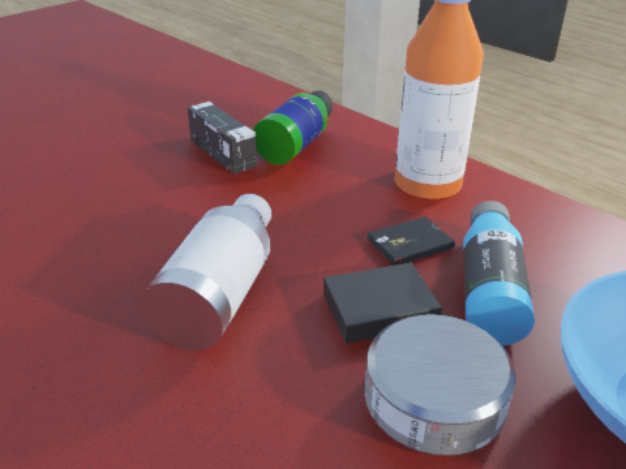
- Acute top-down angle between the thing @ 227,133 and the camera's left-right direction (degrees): 53
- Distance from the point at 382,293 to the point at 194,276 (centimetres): 13.0
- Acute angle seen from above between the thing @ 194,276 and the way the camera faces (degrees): 16
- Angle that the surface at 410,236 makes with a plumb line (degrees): 90
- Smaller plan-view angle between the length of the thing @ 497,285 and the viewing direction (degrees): 9
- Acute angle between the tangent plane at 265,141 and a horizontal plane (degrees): 90
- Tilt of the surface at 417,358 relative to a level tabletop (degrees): 0
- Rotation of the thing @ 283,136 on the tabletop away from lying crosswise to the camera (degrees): 63
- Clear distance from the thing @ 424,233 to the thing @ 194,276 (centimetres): 7.9
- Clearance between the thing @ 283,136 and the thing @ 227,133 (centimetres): 0.7
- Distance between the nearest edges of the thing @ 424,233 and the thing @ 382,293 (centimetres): 1.7
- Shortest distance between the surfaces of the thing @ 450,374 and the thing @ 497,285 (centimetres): 1.4
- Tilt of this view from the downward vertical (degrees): 55
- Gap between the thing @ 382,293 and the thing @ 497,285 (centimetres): 1.5
